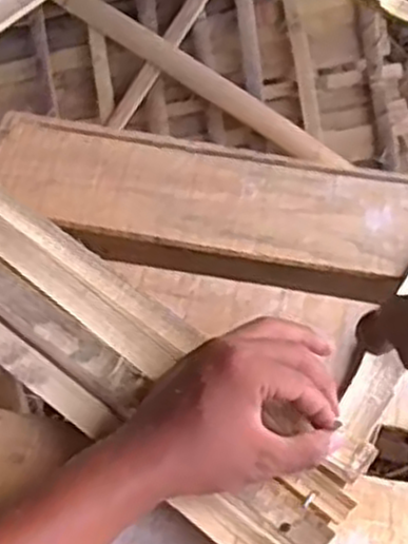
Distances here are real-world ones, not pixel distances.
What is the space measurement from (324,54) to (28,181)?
1.519ft

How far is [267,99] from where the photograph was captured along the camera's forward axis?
38.39 inches

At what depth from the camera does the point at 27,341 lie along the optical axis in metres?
0.56

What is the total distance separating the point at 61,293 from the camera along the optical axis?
570 mm

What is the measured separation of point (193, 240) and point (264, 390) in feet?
0.57

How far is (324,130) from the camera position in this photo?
964 mm

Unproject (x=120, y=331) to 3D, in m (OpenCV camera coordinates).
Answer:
(-0.057, 0.041, 0.556)

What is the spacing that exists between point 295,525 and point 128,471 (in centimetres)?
11.3

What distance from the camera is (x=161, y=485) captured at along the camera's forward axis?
1.500 ft

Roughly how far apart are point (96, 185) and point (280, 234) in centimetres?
14.9

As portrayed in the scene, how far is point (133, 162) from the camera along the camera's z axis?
65.4 cm

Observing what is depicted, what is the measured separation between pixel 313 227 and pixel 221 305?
3.93 inches

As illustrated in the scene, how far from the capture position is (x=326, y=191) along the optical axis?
65.2 centimetres

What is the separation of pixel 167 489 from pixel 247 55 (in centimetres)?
64.1

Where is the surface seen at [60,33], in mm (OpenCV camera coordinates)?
(-175, -289, 1008)

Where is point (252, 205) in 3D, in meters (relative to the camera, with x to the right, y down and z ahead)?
(0.037, -0.051, 0.641)

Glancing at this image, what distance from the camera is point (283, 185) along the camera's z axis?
0.65m

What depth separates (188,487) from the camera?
46.7cm
